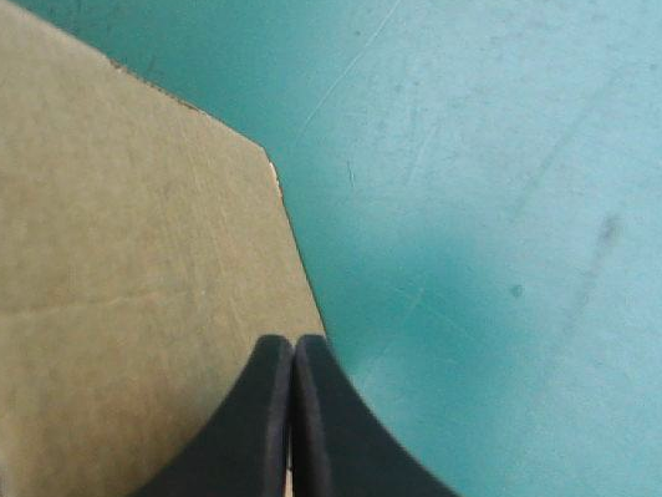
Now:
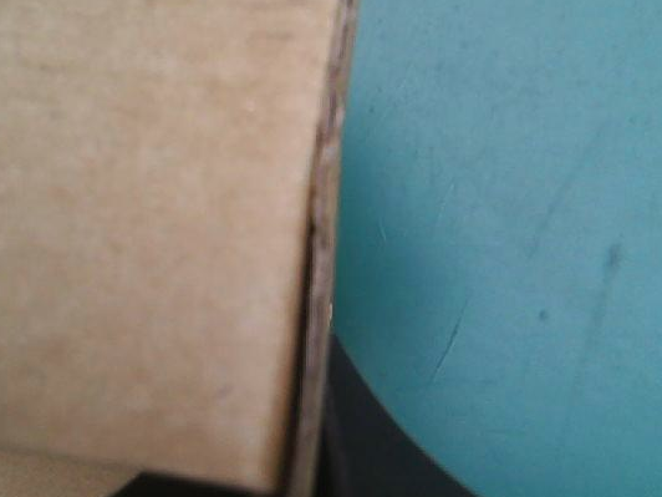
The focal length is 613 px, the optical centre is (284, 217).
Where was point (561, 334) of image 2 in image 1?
[536, 313]
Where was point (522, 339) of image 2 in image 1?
[488, 313]
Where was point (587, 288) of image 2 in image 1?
[574, 263]
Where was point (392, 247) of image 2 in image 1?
[354, 191]
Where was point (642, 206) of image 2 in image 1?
[653, 172]
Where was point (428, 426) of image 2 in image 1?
[369, 399]
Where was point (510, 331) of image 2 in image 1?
[476, 303]
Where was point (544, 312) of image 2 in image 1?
[519, 285]
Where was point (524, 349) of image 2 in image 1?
[490, 325]
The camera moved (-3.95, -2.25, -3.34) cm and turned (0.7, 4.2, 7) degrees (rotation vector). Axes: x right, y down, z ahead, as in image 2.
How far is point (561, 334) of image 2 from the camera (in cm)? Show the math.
Match in image 1: (536, 313)
Lens distortion: small
With the camera's turn undone = (536, 313) rotated by (-0.7, -4.2, -7) degrees = (495, 290)
Disparity in x = 495 - 561 = -66 px
Pixels from centre = 495 - 284 = 211 px
Depth = (focal length · move right - pixels from centre · move ahead) / disparity = (613 · (-3.95) - 211 · (-3.34)) / (-66) = (-2421.35 - (-704.74)) / (-66) = -1716.61 / (-66) = 26.0 cm
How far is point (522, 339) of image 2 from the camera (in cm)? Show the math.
Match in image 1: (488, 313)
Lens distortion: small
With the camera's turn undone = (488, 313) rotated by (-0.7, -4.2, -7) degrees = (450, 296)
Disparity in x = 450 - 522 = -72 px
Pixels from centre = 450 - 284 = 166 px
Depth = (focal length · move right - pixels from centre · move ahead) / disparity = (613 · (-3.95) - 166 · (-3.34)) / (-72) = (-2421.35 - (-554.44)) / (-72) = -1866.91 / (-72) = 25.9 cm
